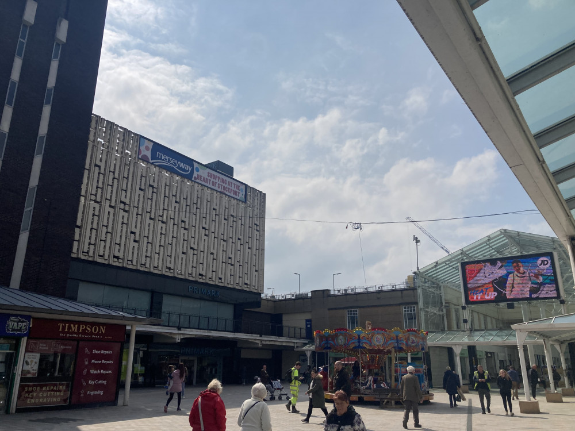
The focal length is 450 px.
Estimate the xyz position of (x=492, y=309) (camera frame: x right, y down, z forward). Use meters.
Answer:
(21.08, 9.67, 46.34)

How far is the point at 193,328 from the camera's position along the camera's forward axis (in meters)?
29.4

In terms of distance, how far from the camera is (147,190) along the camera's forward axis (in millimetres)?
30328

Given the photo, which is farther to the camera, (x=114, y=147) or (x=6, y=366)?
(x=114, y=147)

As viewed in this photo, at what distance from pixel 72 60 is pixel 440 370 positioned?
3270 cm

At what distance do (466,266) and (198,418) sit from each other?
1231 inches

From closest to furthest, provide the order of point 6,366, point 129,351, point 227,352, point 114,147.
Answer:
point 6,366, point 129,351, point 114,147, point 227,352

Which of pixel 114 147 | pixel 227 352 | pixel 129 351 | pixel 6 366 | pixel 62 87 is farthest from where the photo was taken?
pixel 227 352

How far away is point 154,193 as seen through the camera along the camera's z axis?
3080 cm

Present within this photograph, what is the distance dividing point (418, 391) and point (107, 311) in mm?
10304

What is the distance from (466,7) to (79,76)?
20.4 m

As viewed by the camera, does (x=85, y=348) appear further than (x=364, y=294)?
No

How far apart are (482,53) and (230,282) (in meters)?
33.0

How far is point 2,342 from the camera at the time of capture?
1255 cm

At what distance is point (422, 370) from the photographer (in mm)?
23594

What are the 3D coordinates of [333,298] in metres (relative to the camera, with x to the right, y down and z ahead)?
(4.24, 7.71, 41.81)

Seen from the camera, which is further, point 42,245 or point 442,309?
point 442,309

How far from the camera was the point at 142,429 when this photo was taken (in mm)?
10930

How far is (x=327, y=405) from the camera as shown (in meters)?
19.1

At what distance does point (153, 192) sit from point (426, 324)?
78.2ft

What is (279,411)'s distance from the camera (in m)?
15.9

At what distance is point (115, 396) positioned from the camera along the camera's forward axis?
1527cm

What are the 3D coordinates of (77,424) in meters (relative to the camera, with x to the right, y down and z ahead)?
(-5.24, 5.22, 11.23)
